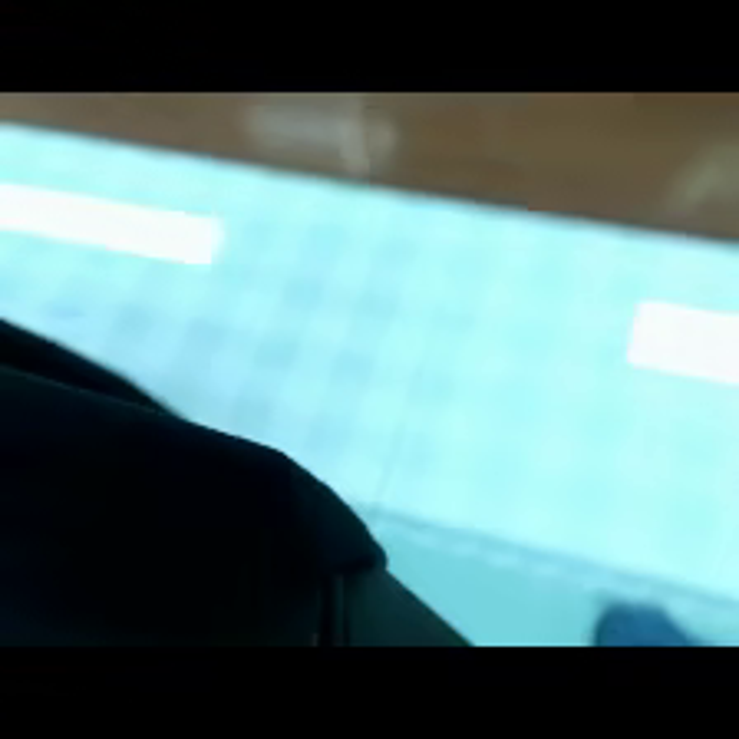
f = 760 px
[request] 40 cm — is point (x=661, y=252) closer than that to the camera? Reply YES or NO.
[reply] NO
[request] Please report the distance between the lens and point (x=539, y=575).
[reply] 61.7 cm
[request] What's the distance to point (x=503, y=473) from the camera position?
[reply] 66.2 cm
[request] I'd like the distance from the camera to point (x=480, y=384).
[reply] 70.3 cm
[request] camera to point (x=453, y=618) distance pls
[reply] 61.2 cm
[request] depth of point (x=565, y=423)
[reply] 67.7 cm
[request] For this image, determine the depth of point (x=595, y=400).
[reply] 68.4 cm
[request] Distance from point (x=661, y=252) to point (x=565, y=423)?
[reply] 21.2 cm
